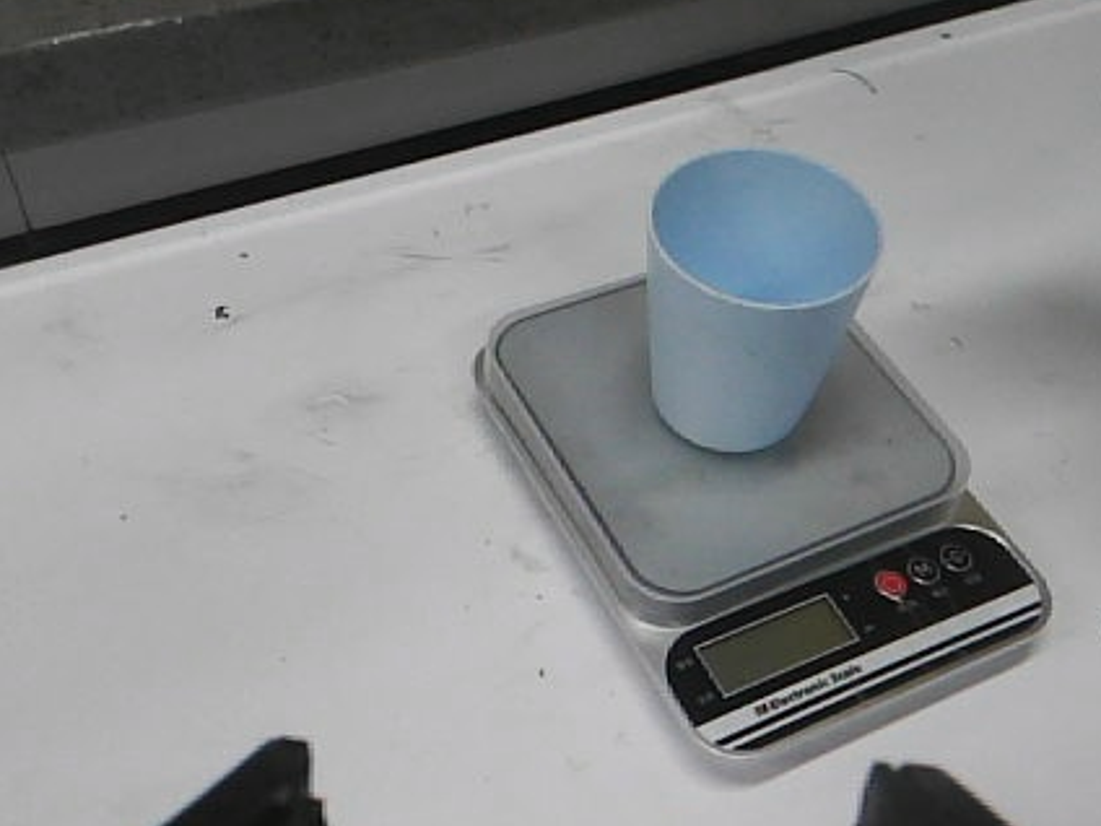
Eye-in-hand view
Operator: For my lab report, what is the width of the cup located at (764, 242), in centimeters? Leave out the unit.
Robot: 6.8
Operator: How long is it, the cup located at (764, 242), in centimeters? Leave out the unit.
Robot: 9.9
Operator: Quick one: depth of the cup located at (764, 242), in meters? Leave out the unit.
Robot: 0.443
